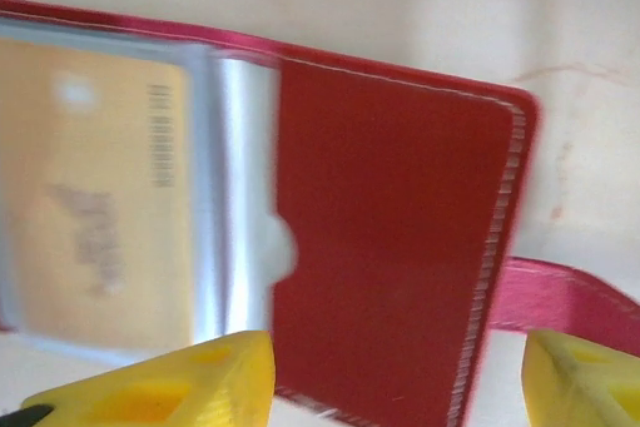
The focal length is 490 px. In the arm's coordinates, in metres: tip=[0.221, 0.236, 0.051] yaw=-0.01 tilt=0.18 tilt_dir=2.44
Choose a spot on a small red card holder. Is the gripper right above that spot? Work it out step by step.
Small red card holder: pixel (403, 162)
Where the gripper would land: (415, 276)
Offset right in the image ≈ -0.003 m
Offset up in the image ≈ 0.029 m
Image right, in the arm's axes = (cos(yaw), sin(yaw)) = (cos(-0.01), sin(-0.01)) = (1.000, -0.010)
Image up, in the arm's axes = (-sin(yaw), cos(yaw)) = (0.010, 1.000)
Move = offset right * image right + offset up * image up = -0.003 * (1.000, -0.010) + 0.029 * (0.010, 1.000) = (-0.003, 0.029) m
New position = tip + move = (0.221, 0.236) + (-0.003, 0.029) = (0.218, 0.265) m
Length of the move = sqrt((-0.003)^2 + 0.029^2) = 0.029 m
Lined up (within 0.02 m)? 0.029 >= 0.02, so no
